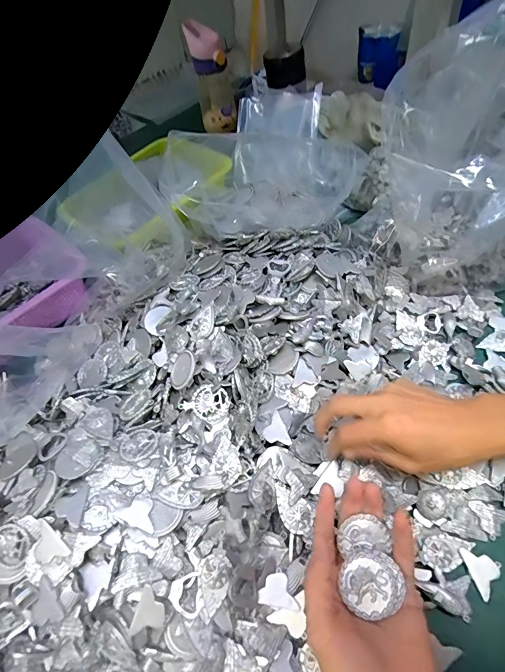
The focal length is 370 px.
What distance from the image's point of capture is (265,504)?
0.32 meters

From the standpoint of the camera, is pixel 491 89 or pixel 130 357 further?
pixel 491 89

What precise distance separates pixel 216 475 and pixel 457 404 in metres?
0.21

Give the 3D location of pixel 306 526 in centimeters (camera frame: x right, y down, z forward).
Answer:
(4.6, 16.2, 31.4)

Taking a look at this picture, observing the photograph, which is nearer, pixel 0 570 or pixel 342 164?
pixel 0 570

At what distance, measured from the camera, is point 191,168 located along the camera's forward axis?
674 mm

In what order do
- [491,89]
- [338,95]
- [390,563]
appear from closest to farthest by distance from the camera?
[390,563], [491,89], [338,95]

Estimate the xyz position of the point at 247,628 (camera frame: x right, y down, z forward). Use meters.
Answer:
(-0.004, 0.229, 0.289)

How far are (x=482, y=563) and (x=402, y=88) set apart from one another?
64.4 cm

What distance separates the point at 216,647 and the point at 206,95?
899mm

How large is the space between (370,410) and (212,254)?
1.002ft

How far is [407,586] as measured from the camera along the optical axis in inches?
9.76

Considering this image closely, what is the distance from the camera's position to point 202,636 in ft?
0.91

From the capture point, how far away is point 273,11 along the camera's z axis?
756mm

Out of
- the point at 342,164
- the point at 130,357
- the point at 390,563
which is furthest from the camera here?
the point at 342,164

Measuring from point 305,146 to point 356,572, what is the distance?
0.62m

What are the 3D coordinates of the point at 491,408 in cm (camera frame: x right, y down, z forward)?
(19.0, 5.8, 29.4)

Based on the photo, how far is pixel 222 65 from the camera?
72.2 cm

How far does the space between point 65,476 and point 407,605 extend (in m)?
0.28

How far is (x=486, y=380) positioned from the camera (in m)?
0.39

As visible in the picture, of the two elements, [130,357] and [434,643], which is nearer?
[434,643]

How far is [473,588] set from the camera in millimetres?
297

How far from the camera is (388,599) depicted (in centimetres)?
24.4
